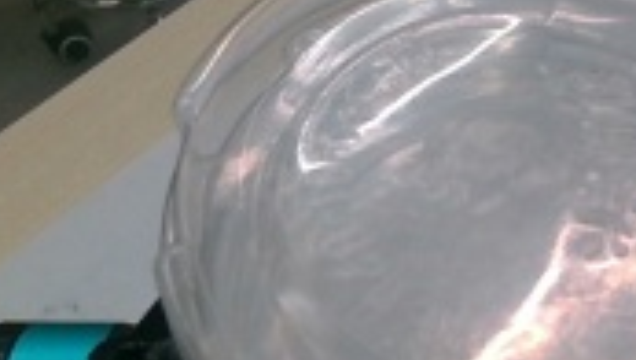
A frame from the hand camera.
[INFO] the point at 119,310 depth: 270 mm
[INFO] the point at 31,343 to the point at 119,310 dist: 188 mm
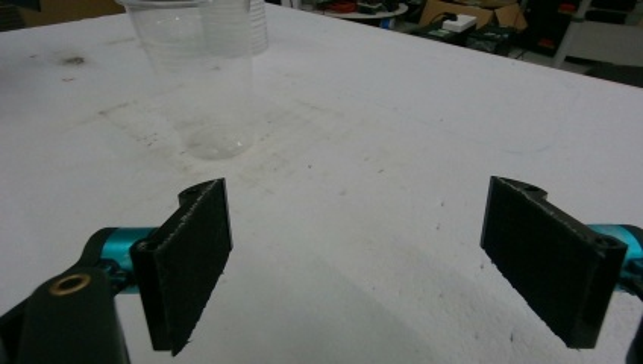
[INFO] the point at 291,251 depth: 158 mm
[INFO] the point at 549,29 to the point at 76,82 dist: 2744 mm
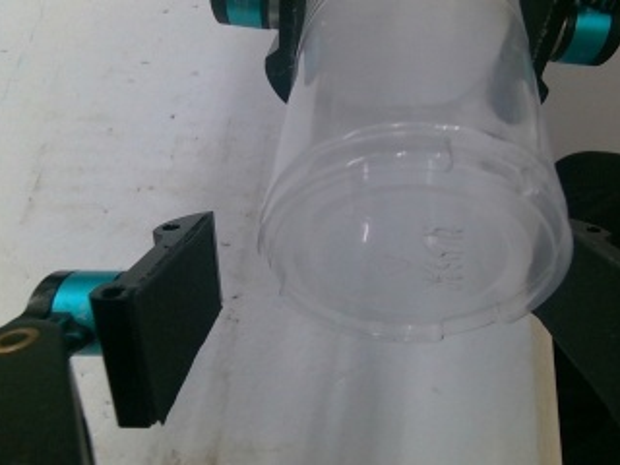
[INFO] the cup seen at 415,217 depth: 71 mm
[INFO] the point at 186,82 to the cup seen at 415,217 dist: 223 mm
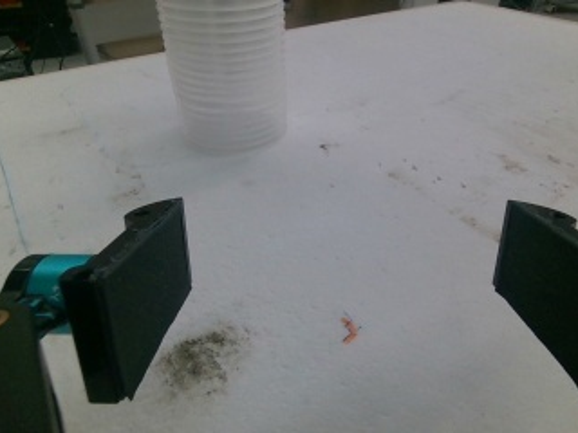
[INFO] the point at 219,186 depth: 223 mm
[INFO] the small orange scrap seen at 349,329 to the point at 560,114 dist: 265 mm
